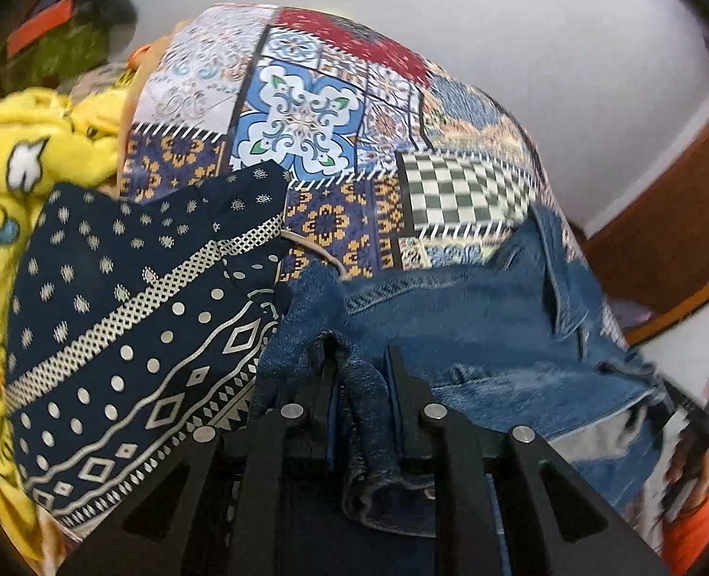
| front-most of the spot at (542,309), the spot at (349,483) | the spot at (349,483) |
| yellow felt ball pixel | no yellow felt ball in this image |
